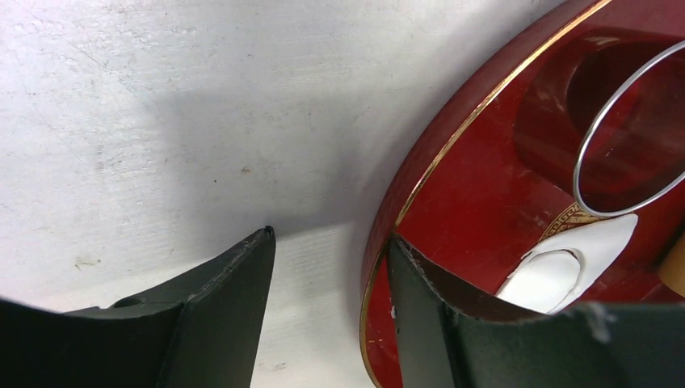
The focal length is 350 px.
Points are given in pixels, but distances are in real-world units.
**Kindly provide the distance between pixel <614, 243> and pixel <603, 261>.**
Roughly 1.4 cm.

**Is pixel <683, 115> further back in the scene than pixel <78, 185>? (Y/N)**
Y.

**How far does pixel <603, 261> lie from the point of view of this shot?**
Roughly 22.4 cm.

